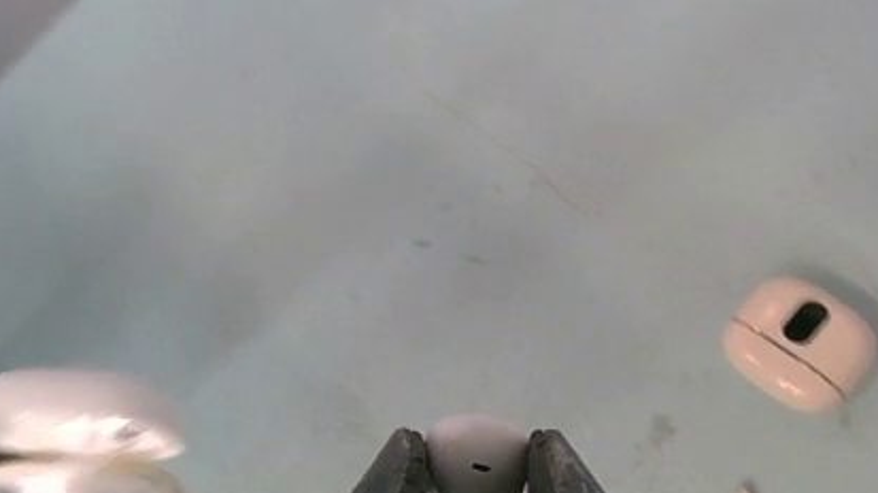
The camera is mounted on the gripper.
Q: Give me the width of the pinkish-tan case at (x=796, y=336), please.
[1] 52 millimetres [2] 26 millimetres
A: [1]
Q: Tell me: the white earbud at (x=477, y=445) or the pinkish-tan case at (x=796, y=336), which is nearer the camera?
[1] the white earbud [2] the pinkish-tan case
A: [1]
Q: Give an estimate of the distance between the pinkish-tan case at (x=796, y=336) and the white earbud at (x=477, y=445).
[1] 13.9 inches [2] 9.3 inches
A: [2]
